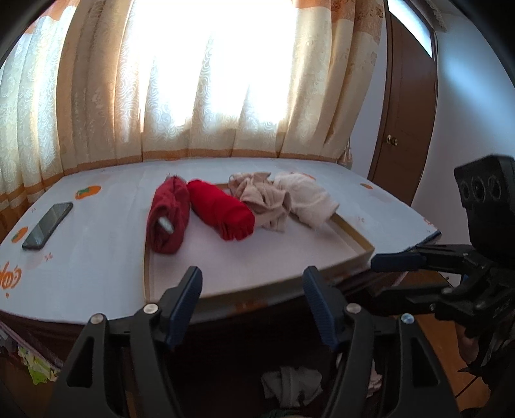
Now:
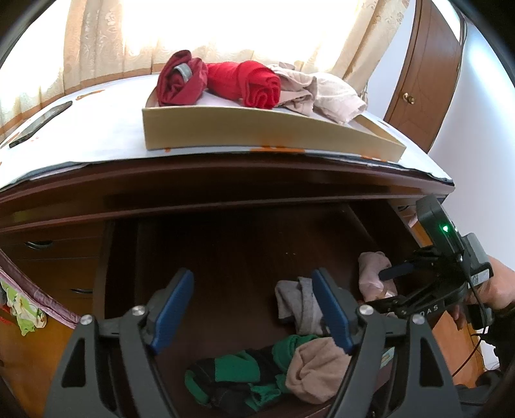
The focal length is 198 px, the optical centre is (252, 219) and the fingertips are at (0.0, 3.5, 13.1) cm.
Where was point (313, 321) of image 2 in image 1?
[292, 397]
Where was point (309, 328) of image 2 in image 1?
[288, 403]
